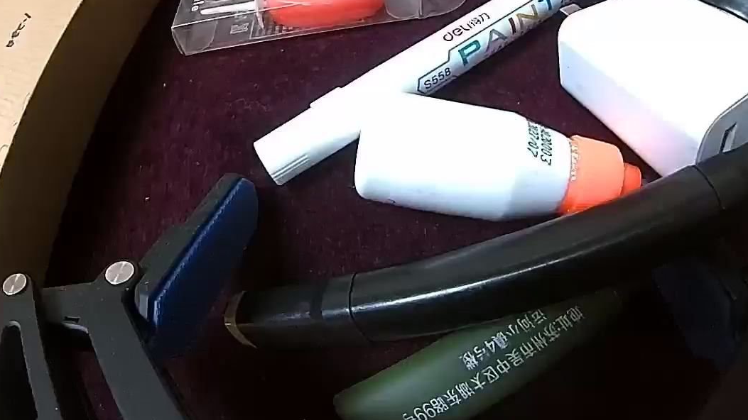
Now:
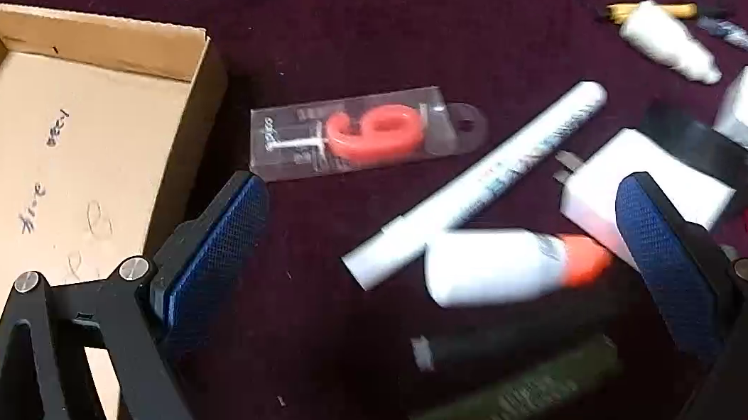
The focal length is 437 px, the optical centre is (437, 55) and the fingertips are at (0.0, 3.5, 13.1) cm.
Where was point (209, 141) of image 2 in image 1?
[148, 25]
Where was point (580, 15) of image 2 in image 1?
out of view
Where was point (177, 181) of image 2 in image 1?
[93, 49]
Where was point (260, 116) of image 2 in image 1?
out of view
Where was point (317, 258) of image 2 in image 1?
[230, 139]
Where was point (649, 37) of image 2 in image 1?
out of view
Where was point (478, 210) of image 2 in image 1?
[443, 79]
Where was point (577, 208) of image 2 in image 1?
[578, 71]
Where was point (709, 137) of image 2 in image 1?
out of view
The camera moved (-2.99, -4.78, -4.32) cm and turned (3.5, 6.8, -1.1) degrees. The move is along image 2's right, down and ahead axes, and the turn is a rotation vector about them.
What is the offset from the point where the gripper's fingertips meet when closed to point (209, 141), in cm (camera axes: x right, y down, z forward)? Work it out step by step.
In image 1: (148, 25)
Lens distortion: too large to triangulate
Estimated depth ≈ 18.1 cm
Right of the camera ≈ -10.6 cm
Down from the camera ≈ 4.0 cm
Offset = (right, down, depth) - fingertips = (-10.6, 4.0, 18.1) - (0.0, 3.5, 13.1) = (-10.6, 0.5, 5.0) cm
Between the fingers? no
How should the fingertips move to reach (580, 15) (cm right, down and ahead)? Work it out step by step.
In image 1: out of view, so can't triangulate
Estimated depth ≈ 25.8 cm
Right of the camera ≈ 8.8 cm
Down from the camera ≈ -2.5 cm
Offset = (right, down, depth) - fingertips = (8.8, -2.5, 25.8) - (0.0, 3.5, 13.1) = (8.8, -6.0, 12.7) cm
Between the fingers? no
